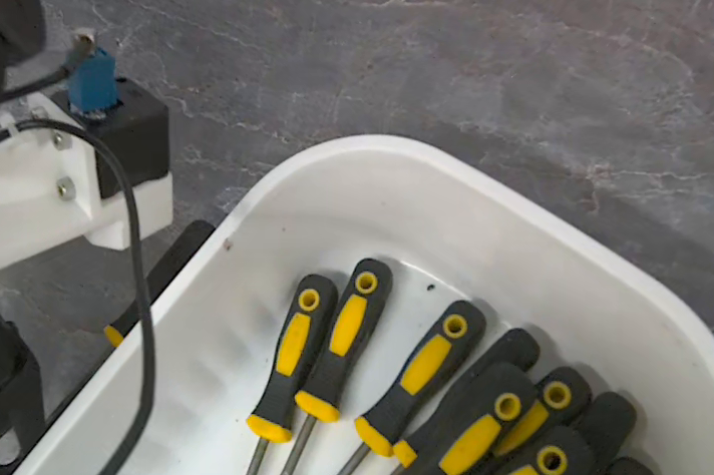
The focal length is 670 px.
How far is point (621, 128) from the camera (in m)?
0.278
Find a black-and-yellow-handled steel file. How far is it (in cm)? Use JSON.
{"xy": [451, 338], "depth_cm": 24.3}
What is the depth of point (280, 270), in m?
0.257
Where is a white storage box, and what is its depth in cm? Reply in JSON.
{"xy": [377, 196], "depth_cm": 24.2}
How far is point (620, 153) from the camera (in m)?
0.274
